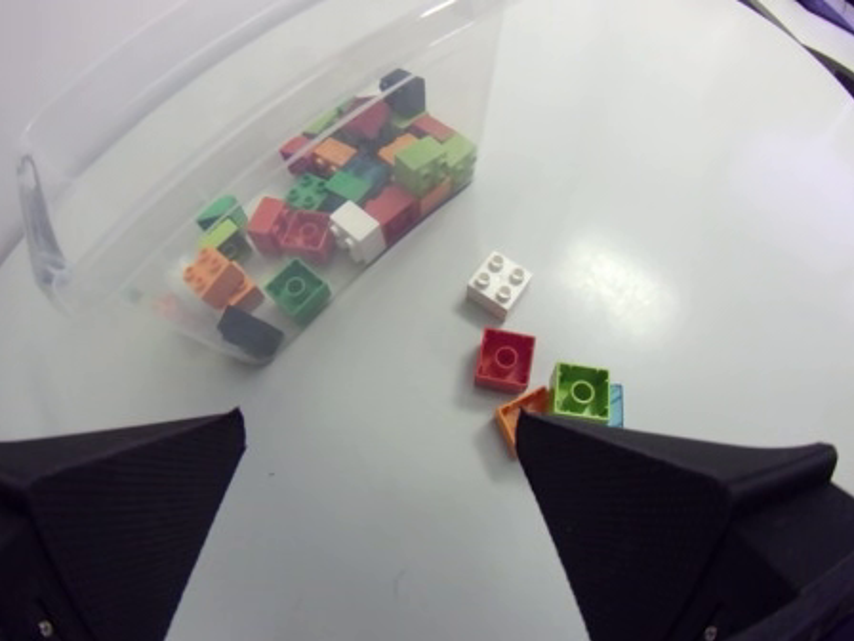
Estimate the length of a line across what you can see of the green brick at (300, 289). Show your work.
True size: about 2.9 cm
Edges: (282, 308), (316, 274)
Size in the image = sqrt((316 - 282)^2 + (308 - 274)^2) = 48 px
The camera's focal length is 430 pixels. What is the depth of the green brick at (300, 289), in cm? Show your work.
Distance from the camera = focal length * true size / size in the image = 430 * 2.9 / 48 = 26.0 cm
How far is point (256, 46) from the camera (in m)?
0.270
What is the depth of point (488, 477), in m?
0.237
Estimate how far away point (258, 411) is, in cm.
27.7
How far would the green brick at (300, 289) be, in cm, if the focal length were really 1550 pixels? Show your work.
Distance from the camera = focal length * true size / size in the image = 1550 * 2.9 / 48 = 93.6 cm
